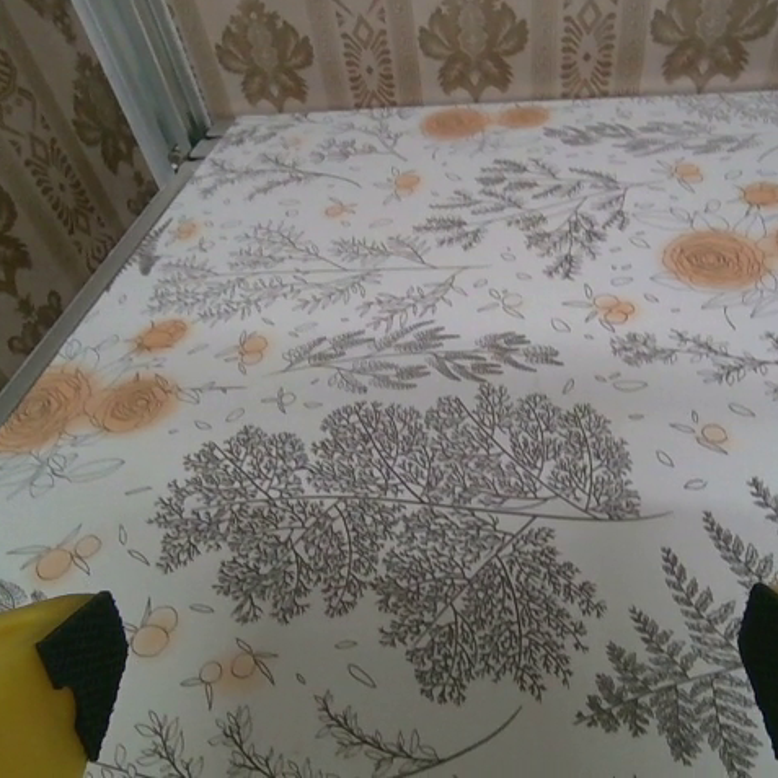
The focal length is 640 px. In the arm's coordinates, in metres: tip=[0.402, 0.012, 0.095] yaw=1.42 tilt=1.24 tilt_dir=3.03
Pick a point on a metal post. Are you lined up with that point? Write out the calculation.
Metal post: pixel (144, 79)
Spot straight below the gripper: (467, 768)
Offset right in the image ≈ -0.189 m
Offset up in the image ≈ 0.400 m
Image right, in the arm's axes = (cos(yaw), sin(yaw)) = (cos(1.42), sin(1.42)) = (0.150, 0.989)
Image up, in the arm's axes = (-sin(yaw), cos(yaw)) = (-0.989, 0.150)
Move = offset right · image right + offset up · image up = -0.189 · (0.150, 0.989) + 0.400 · (-0.989, 0.150) = (-0.424, -0.127) m
Goal = tip + move = (0.402, 0.012) + (-0.424, -0.127) = (-0.022, -0.115) m
Length of the move = √((-0.424)² + (-0.127)²) = 0.443 m
Lined up (within 0.02 m)? 0.443 ≥ 0.02, so no
